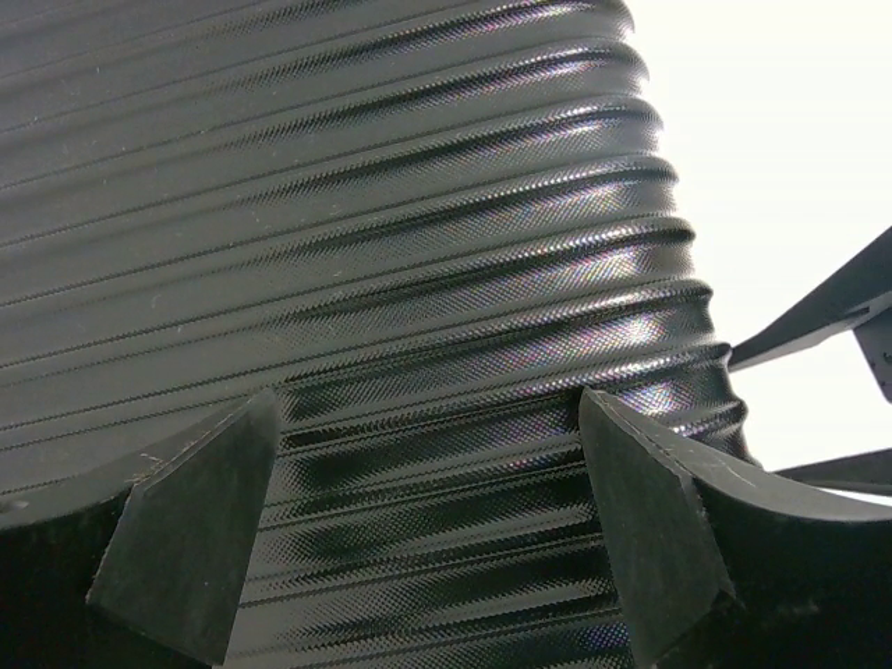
What's the remaining forward stroke to the ribbed shell near x=363, y=251?
Options: 48 millimeters | 88 millimeters
48 millimeters
right shift needed to reach the ribbed shell near x=363, y=251?
Options: No | Yes
No
